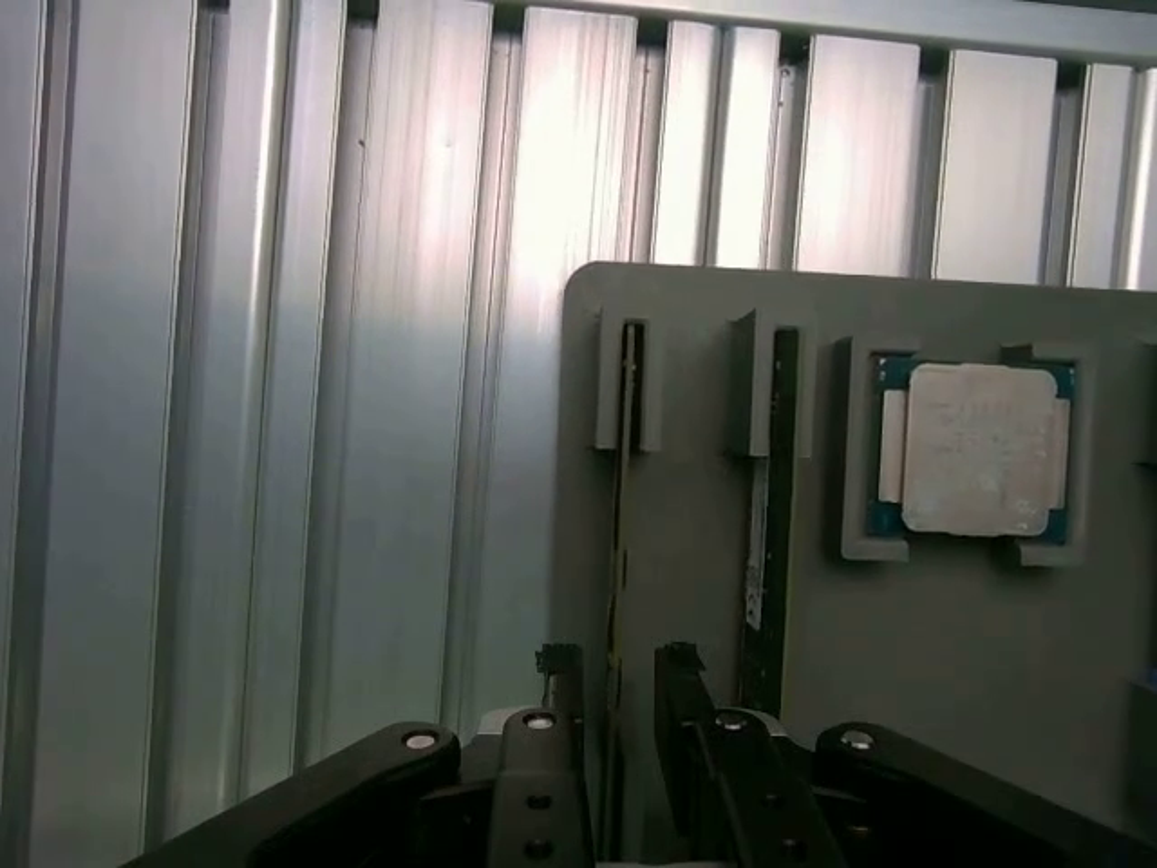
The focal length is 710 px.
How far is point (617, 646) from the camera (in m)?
0.185
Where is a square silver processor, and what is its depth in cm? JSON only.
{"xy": [982, 442], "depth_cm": 17.8}
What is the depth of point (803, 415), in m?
0.166
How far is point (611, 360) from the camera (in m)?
0.169
